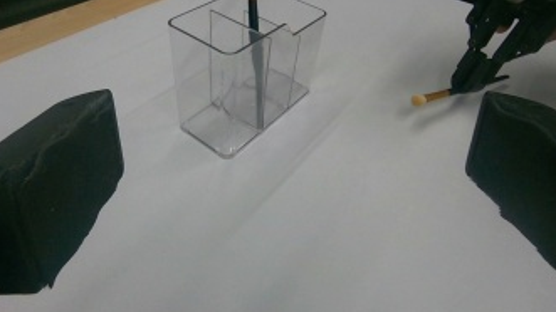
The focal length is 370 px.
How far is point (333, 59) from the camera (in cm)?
42.2
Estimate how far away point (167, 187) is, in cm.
27.4
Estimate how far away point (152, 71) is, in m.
0.38
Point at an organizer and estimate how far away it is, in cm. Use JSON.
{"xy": [242, 67], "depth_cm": 24.5}
